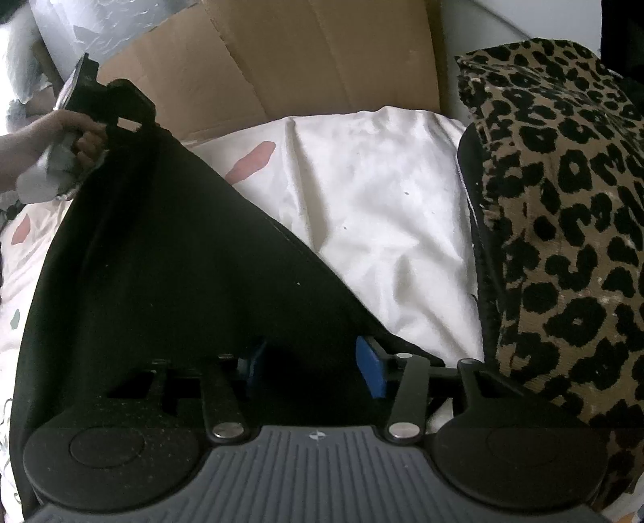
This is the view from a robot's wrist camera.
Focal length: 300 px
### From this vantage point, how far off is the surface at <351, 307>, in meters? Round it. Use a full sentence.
The range from the camera to the surface at <351, 307> is 0.15 m.

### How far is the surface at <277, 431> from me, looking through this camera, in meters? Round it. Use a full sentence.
In this image, the depth of the surface at <277, 431> is roughly 0.06 m.

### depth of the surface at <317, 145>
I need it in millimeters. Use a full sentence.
Seen from the camera, the surface at <317, 145> lies at a depth of 272 mm.

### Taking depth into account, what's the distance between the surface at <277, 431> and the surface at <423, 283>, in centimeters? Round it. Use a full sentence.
The real-world distance between the surface at <277, 431> and the surface at <423, 283> is approximately 13 cm.

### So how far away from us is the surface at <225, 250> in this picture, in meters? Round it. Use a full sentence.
In this image, the depth of the surface at <225, 250> is roughly 0.18 m.

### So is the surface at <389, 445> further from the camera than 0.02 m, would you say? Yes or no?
Yes

